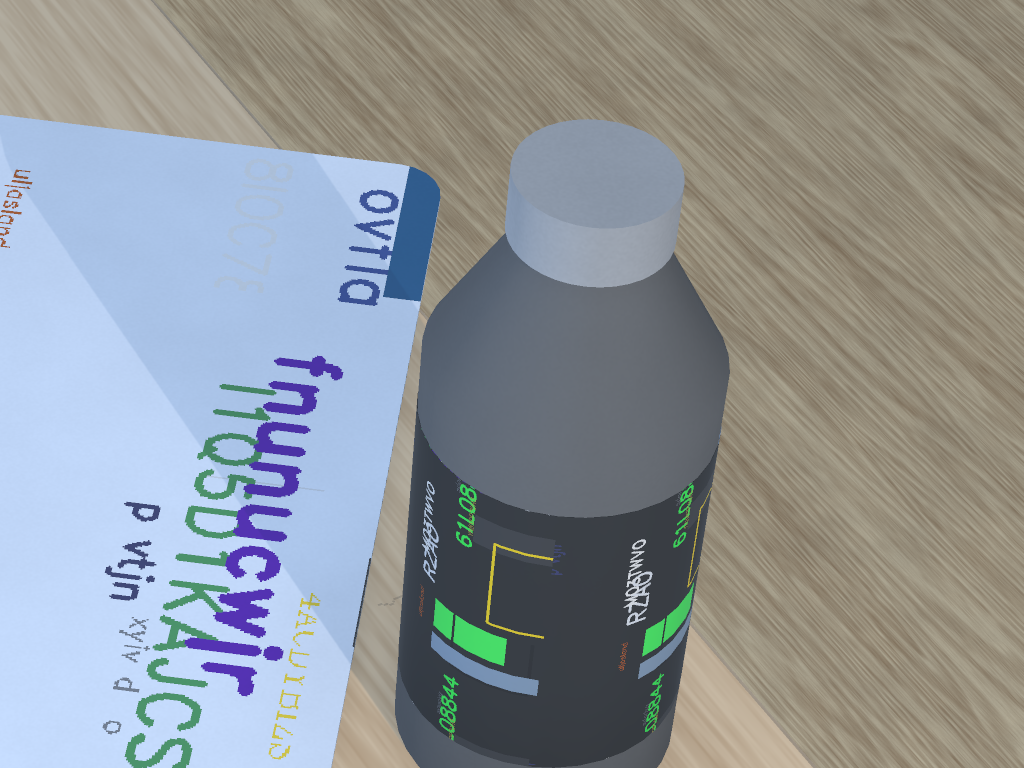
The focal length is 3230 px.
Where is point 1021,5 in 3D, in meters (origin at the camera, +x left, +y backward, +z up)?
(-0.378, -2.396, 0.281)

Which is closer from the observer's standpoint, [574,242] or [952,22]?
[574,242]

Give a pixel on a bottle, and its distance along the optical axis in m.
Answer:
(561, 471), 0.563 m

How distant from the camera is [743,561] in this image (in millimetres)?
1941

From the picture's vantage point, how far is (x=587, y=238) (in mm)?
544

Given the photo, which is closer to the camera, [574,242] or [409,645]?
[574,242]

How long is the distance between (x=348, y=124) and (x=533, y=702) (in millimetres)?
1647

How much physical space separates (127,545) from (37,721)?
2.02 inches

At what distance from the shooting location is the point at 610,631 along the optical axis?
0.59 m

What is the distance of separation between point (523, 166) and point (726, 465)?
145.8 cm

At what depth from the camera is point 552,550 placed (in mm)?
576

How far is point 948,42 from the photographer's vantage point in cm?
235.4

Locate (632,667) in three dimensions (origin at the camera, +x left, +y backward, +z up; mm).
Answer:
(-22, -603, -53)

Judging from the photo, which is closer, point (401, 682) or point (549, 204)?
point (549, 204)

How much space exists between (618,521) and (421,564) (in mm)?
46

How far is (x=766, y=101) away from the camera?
228.4 cm

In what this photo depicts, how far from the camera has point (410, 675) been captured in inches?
24.48

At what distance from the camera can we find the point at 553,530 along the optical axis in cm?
57.2
